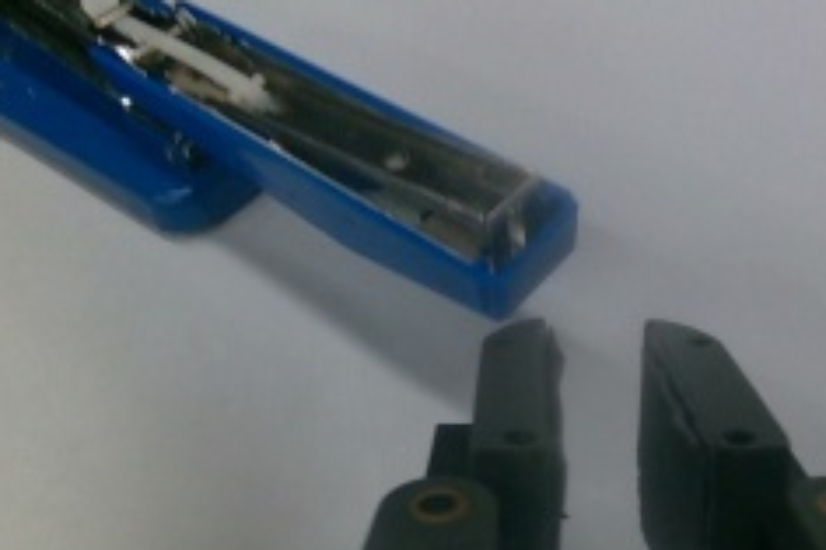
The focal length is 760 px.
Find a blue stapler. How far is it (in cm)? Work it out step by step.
Location: (169, 106)
Opposite edges: (169, 230), (263, 42)
Size in the image = √((263 - 169)² + (230 - 42)²) = 210 px
Actual size ≈ 4.6 cm
Depth = focal length × actual size / size in the image = 760 × 4.6 / 210 = 16.6 cm
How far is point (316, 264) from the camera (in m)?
0.169
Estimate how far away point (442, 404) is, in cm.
14.7
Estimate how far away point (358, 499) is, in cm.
13.7
